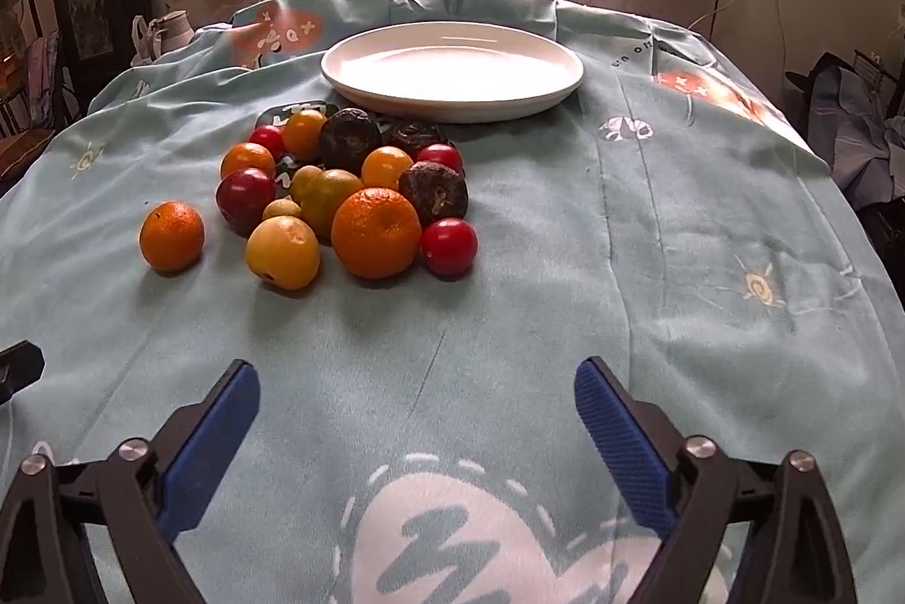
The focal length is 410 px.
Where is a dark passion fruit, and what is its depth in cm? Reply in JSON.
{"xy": [433, 187], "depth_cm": 22.6}
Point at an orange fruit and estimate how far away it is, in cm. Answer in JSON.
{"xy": [377, 227], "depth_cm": 19.6}
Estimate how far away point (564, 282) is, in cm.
19.7
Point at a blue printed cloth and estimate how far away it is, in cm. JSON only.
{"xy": [418, 481], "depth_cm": 13.4}
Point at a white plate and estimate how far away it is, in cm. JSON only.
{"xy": [433, 69], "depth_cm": 39.9}
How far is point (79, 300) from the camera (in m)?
0.203
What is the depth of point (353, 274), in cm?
20.8
